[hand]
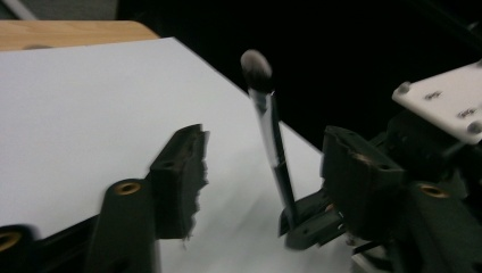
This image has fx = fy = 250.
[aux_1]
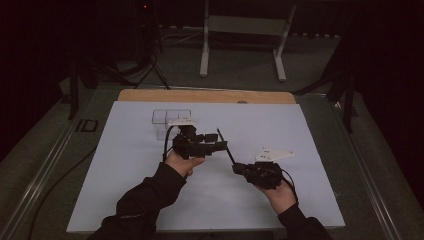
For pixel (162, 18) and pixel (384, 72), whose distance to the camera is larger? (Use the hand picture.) The more distant is pixel (162, 18).
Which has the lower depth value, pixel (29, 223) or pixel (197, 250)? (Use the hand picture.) Going with pixel (29, 223).
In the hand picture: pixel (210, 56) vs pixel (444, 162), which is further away Pixel (210, 56), it's more distant.
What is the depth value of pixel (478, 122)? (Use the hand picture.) 5.4 inches from the camera.
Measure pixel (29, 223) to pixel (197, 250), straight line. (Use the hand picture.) I'd say 5.5 inches.
